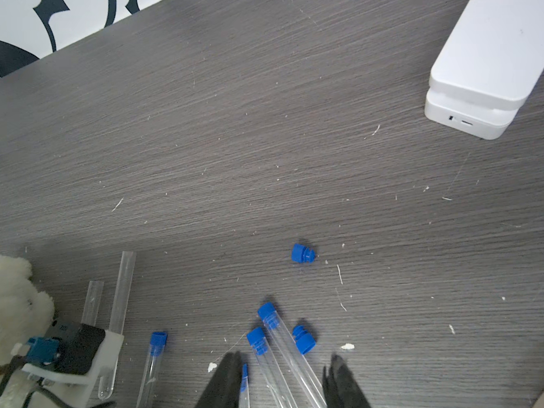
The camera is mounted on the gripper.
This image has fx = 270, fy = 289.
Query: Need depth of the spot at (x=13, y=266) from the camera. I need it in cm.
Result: 40.6 centimeters.
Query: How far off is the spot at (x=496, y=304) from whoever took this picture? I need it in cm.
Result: 19.0 centimeters.
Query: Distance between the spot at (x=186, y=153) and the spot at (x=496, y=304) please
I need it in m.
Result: 0.353 meters.
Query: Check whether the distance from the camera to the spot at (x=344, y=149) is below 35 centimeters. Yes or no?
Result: Yes.
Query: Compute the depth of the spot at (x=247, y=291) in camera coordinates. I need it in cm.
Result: 27.7 centimeters.
